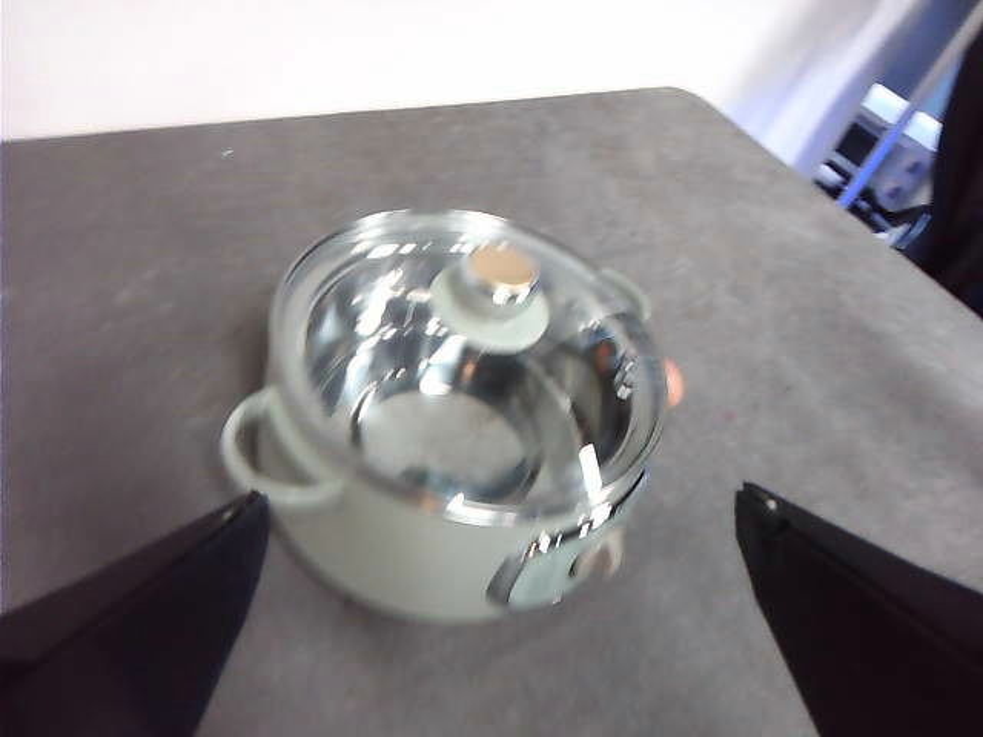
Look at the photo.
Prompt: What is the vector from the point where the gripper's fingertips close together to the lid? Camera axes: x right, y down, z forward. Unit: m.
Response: [-0.030, -0.030, 0.389]

